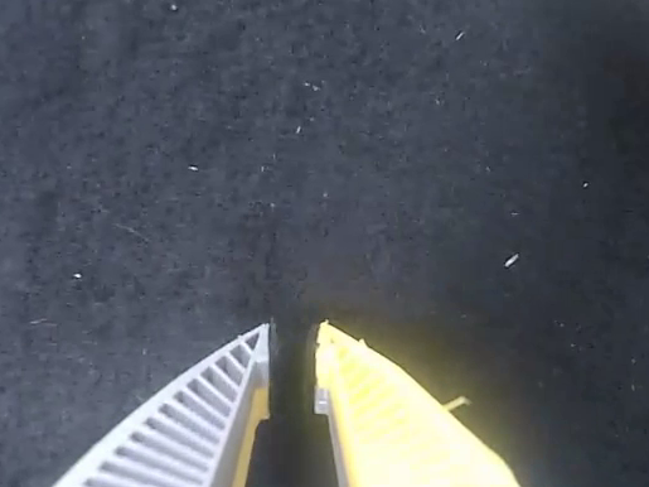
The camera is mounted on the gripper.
pixel <166, 99> z distance from camera (cm) = 15.2
estimated depth of pixel <551, 173> (cm) = 14.7
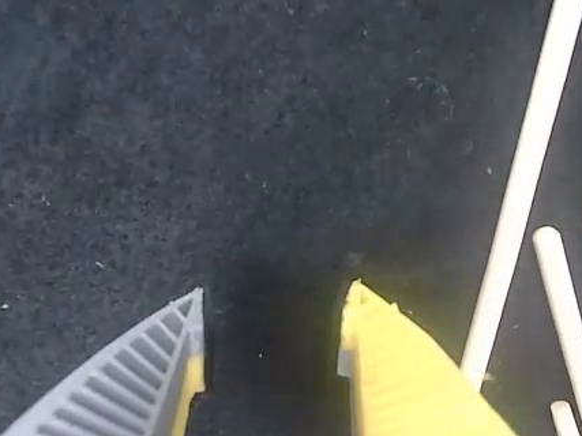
pixel <171, 299> z distance from camera (cm) = 13.9
estimated depth of pixel <108, 367> (cm) = 10.1
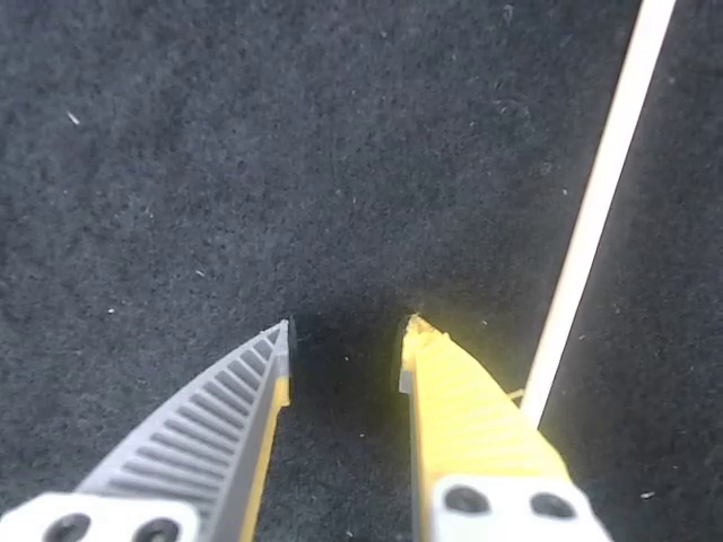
pixel <632, 334> z distance from camera (cm) = 13.1
estimated depth of pixel <182, 40> (cm) = 10.8
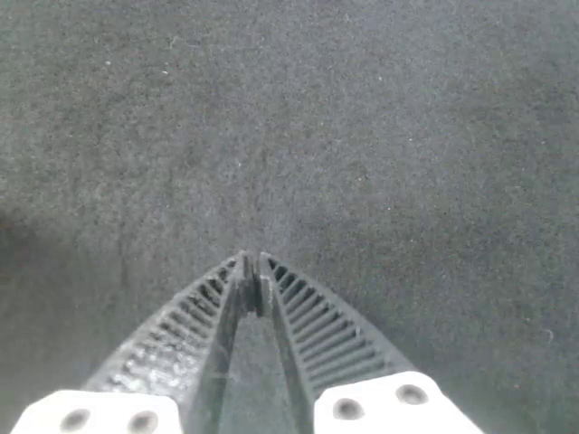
pixel <95, 127> z distance from camera (cm) = 17.5
estimated depth of pixel <255, 338> (cm) = 15.0
